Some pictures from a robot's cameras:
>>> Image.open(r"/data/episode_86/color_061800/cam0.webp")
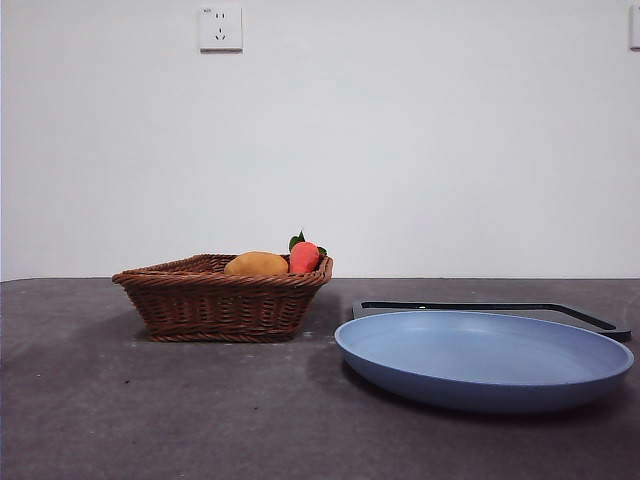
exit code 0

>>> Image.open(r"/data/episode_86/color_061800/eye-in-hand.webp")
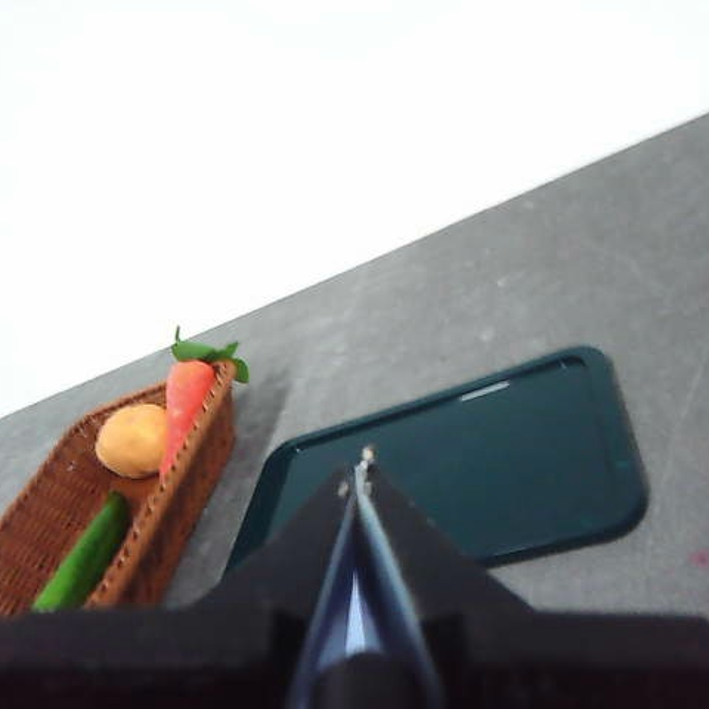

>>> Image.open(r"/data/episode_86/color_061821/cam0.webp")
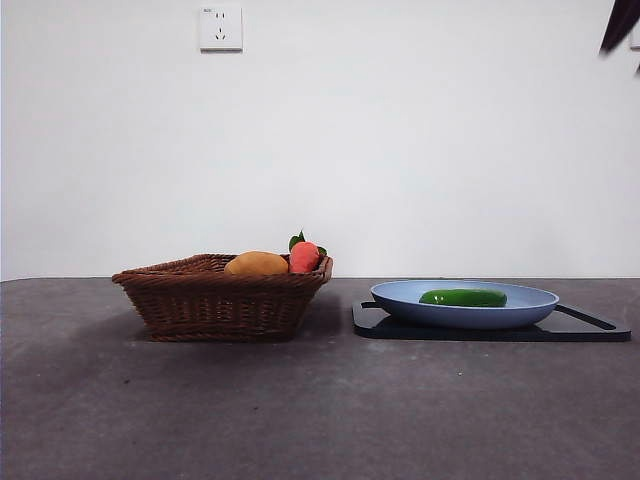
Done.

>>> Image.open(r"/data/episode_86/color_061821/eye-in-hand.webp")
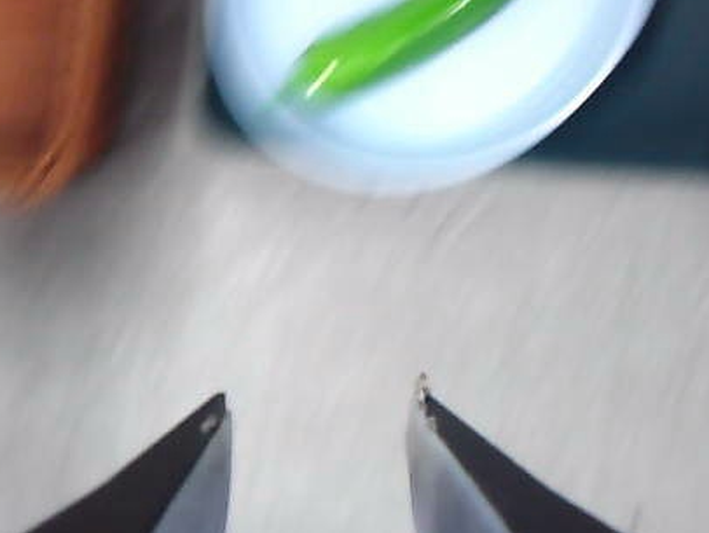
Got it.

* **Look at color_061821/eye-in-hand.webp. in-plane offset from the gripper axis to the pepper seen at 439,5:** Right by 4.9 cm, up by 5.2 cm.
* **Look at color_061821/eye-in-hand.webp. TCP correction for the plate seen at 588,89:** Right by 10.5 cm, up by 2.2 cm.
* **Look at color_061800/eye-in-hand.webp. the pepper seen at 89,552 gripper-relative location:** Left by 19.6 cm, down by 24.4 cm, forward by 30.2 cm.
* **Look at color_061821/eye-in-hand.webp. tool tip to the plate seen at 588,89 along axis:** 21.1 cm.
